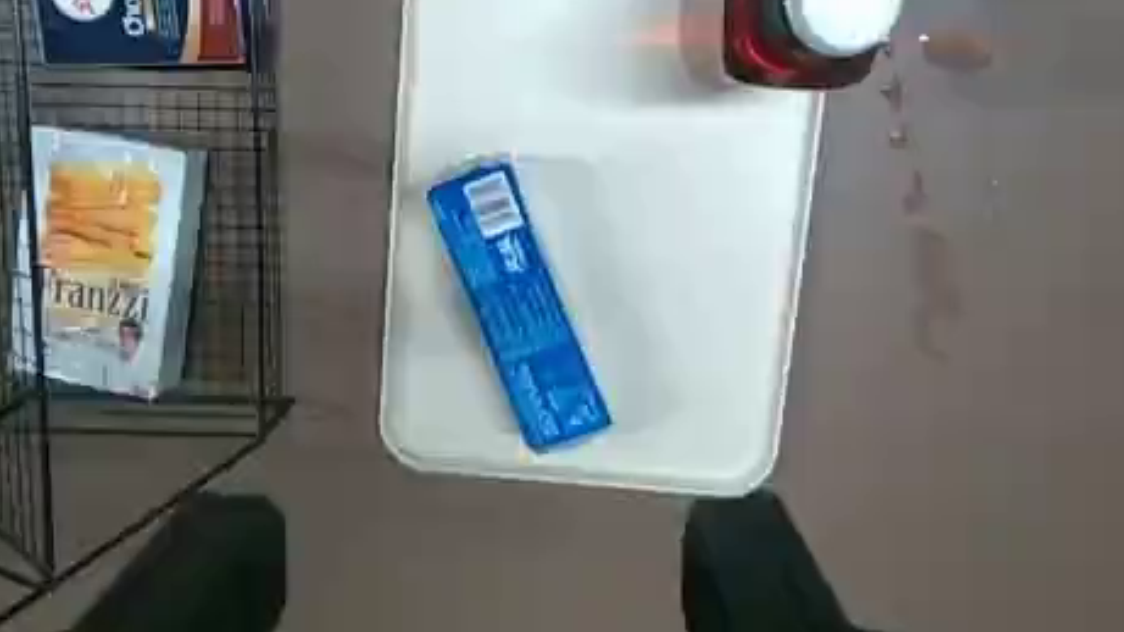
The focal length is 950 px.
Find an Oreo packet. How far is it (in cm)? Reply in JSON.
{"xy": [518, 306], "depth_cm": 56.3}
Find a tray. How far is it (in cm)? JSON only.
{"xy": [588, 40], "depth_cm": 59.4}
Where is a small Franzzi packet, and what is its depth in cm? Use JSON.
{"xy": [103, 257], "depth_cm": 57.3}
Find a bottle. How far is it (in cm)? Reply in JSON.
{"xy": [805, 10], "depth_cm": 34.9}
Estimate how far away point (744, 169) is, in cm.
60.5
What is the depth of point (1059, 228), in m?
0.610
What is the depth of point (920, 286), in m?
0.618
